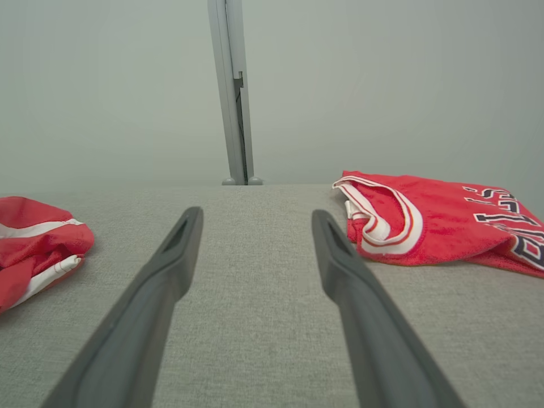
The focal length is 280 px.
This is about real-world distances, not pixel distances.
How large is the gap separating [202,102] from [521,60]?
667 mm

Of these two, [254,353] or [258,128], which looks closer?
[254,353]

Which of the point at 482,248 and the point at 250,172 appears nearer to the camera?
the point at 482,248

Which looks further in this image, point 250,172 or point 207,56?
point 250,172

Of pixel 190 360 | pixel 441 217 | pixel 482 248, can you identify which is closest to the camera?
pixel 190 360

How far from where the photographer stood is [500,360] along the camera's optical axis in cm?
18.2

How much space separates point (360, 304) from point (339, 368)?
13.9 cm

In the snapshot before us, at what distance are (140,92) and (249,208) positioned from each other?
0.471 metres

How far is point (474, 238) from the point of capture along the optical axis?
0.252 m

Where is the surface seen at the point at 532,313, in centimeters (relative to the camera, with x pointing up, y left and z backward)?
(-8.3, -19.8, -21.1)

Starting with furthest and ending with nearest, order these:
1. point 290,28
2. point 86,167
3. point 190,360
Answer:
point 86,167
point 290,28
point 190,360

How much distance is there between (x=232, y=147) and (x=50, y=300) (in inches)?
20.39

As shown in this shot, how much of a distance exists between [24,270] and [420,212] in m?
0.376

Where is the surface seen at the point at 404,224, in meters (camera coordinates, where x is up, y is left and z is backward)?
(-0.020, -0.129, -0.273)

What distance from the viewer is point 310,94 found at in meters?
0.608

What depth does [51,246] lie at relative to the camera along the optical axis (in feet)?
0.823

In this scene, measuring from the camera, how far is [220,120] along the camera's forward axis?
0.649 meters

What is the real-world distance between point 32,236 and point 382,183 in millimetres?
387

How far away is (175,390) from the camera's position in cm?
17.1

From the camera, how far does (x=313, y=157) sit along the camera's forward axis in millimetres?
682

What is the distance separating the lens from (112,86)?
620 mm

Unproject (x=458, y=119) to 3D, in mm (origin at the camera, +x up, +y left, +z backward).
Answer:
(187, -410, -613)

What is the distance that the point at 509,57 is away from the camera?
54.4 centimetres
